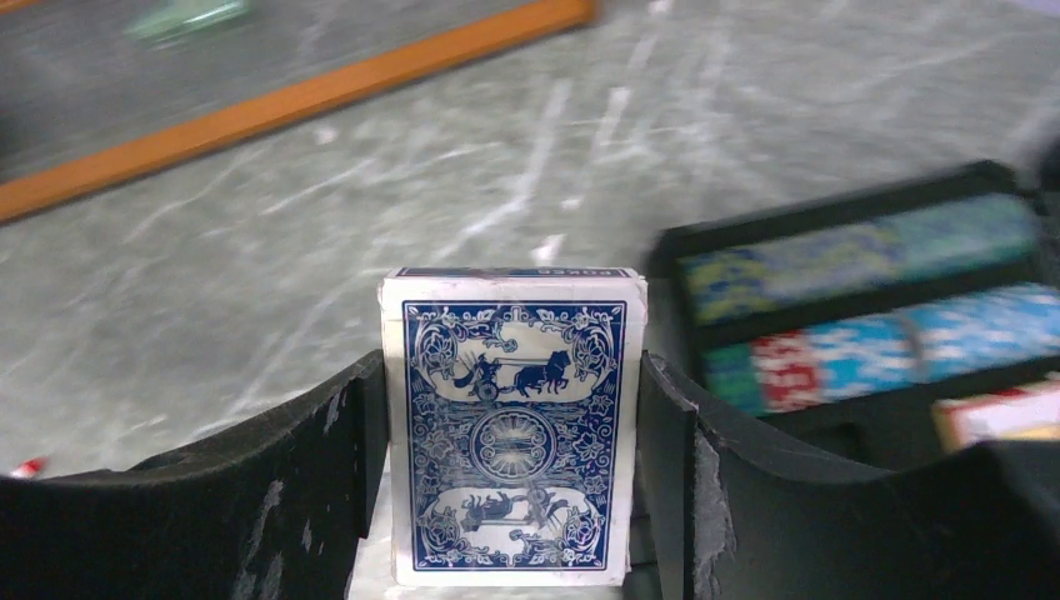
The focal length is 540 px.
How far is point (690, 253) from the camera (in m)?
0.295
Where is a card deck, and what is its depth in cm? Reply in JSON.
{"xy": [514, 425], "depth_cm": 14.0}
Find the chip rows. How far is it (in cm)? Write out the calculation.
Location: (875, 350)
Edges: (878, 313), (893, 389)
Span in the image = sqrt((893 - 878)^2 + (389 - 313)^2) = 77 px
Actual span: about 3.9 cm
Depth = focal length * actual span / span in the image = 540 * 3.9 / 77 = 27.4 cm
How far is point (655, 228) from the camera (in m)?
0.356
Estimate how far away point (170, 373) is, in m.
0.361
